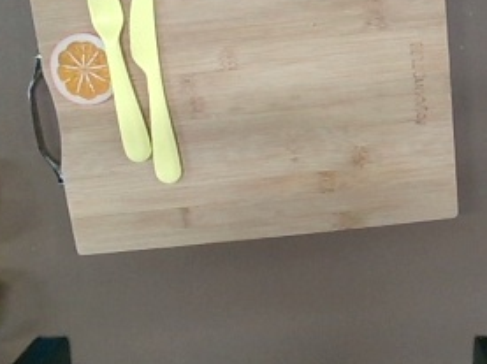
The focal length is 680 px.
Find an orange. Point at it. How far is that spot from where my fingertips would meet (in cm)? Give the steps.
Where the fingertips would meet: at (274, 351), depth ≈ 16.4 cm
Orange: at (78, 60), depth ≈ 54.3 cm
Ahead = object depth - fingertip depth = 54.3 - 16.4 = 37.9 cm
Right of the fingertips ≈ -18.0 cm
Down from the fingertips ≈ -8.9 cm
Distance = √(ahead² + right² + down²) = √(37.9² + (-18.0)² + (-8.9)²) = 42.9 cm
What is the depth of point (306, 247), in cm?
59.6
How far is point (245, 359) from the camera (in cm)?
61.6
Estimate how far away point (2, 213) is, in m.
0.584
